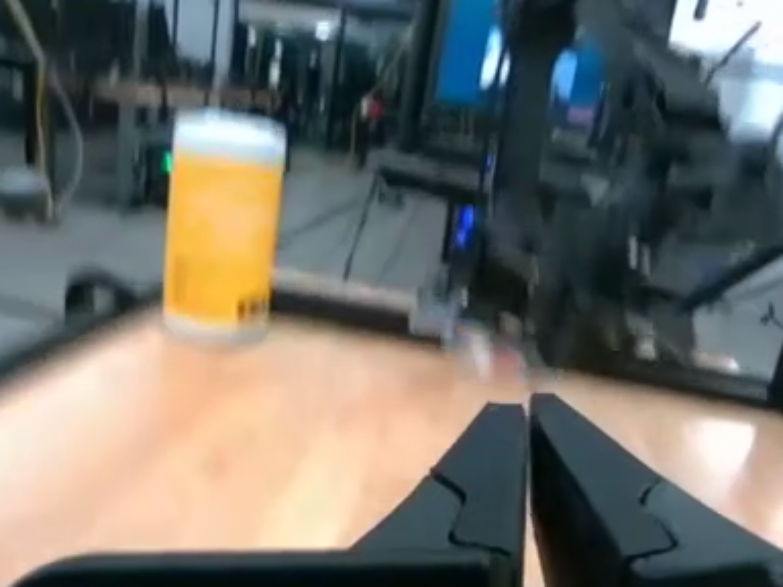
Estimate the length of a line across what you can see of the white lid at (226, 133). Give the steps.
True size ~ 10.1 cm
Edge pixels: (176, 127), (285, 142)
Apparent size = sqrt((285 - 176)**2 + (142 - 127)**2) = 110 px
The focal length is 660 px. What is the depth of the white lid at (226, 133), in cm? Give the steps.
Distance = focal length * true size / apparent size = 660 * 10.1 / 110 = 60.6 cm
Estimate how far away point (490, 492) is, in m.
0.071
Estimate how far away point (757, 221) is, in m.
0.454
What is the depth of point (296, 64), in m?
5.223
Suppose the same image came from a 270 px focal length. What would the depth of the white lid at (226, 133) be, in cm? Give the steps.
Distance = focal length * true size / apparent size = 270 * 10.1 / 110 = 24.8 cm
